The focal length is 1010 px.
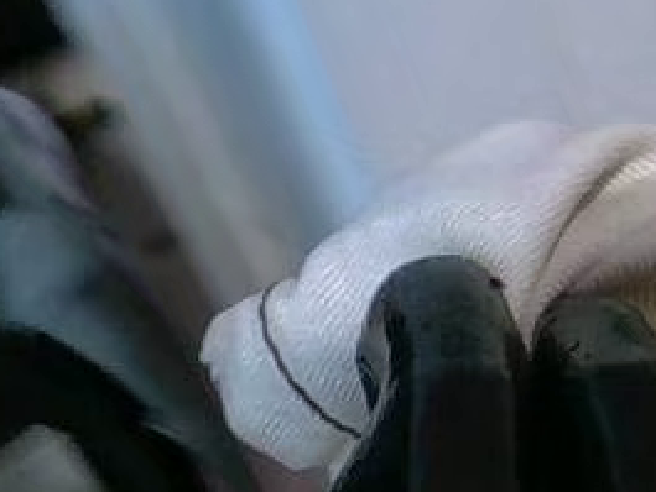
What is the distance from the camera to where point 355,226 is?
0.115 metres

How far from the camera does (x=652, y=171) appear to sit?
0.350 ft

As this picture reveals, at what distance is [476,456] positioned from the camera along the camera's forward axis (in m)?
0.065

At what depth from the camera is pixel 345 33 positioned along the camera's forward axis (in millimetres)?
226

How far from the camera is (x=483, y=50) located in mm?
237

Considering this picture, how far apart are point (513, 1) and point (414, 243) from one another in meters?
0.146

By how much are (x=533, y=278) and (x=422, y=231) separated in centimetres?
1.3

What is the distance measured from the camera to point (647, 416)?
0.068m

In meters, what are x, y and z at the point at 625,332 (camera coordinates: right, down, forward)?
(0.025, 0.007, 0.082)

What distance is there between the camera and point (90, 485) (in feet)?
1.524

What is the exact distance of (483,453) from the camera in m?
0.066

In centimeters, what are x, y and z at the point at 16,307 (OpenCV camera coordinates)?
(-13.3, 2.7, 45.0)

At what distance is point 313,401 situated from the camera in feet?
0.387

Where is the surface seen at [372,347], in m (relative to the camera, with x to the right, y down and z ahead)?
(0.004, 0.009, 0.088)

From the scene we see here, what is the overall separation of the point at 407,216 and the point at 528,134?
0.020 metres
